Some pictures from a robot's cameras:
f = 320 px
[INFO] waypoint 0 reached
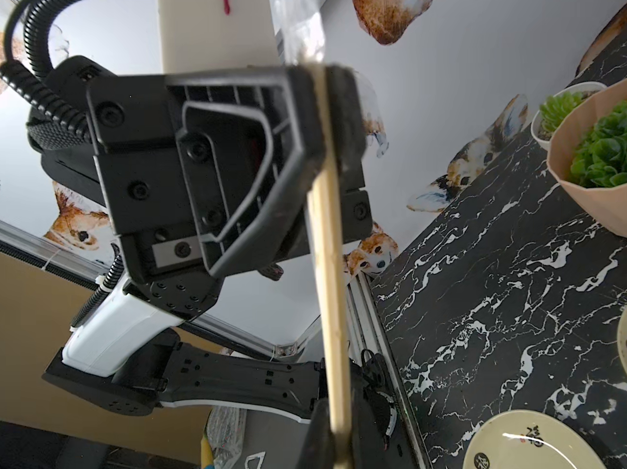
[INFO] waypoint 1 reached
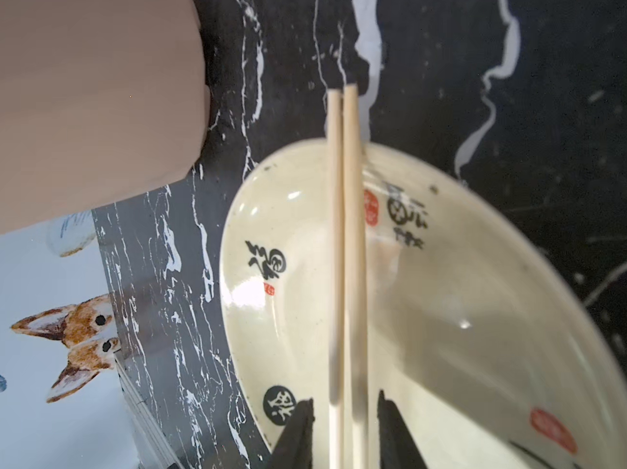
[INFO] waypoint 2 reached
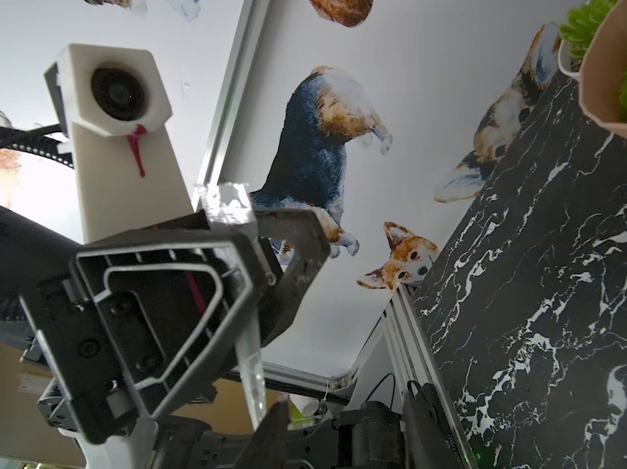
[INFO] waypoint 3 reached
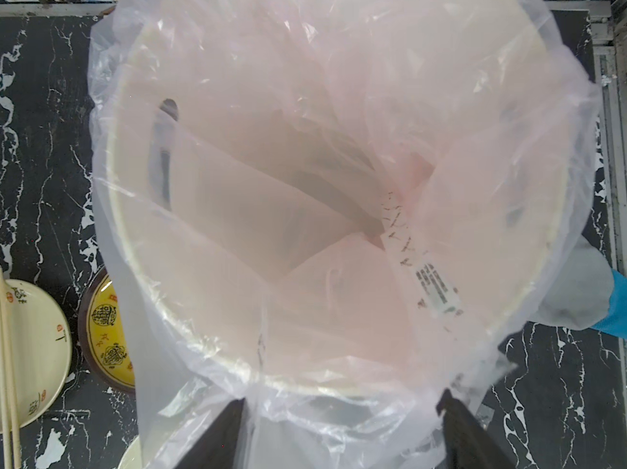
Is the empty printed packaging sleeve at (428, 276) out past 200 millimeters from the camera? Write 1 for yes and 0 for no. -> 0
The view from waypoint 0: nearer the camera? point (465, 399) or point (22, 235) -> point (465, 399)
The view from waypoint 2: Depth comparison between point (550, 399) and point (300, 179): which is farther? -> point (300, 179)
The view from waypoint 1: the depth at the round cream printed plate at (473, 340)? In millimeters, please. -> ~81 millimeters
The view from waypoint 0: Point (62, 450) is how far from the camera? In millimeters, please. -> ~2032 millimeters
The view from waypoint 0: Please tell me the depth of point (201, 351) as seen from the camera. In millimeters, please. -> ~425 millimeters
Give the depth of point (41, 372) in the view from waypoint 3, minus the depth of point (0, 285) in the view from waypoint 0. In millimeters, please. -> -425 millimeters
